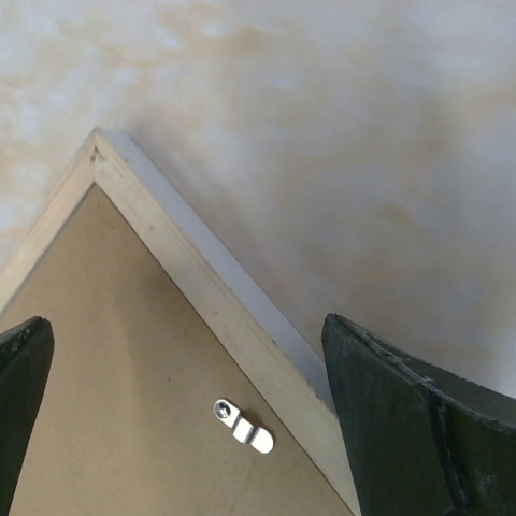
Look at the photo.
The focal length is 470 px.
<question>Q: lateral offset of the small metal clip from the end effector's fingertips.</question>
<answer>2.2 centimeters right</answer>
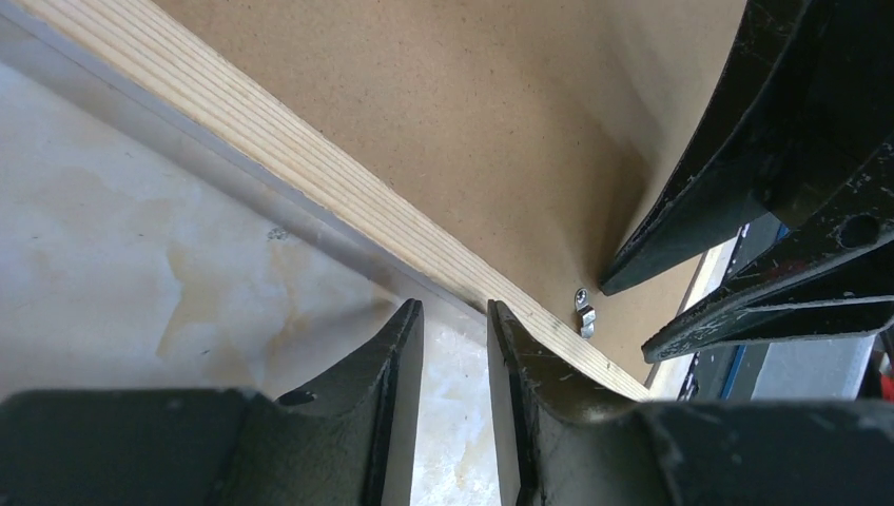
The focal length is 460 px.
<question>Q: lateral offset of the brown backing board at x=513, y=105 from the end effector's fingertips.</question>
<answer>2.0 centimeters right</answer>
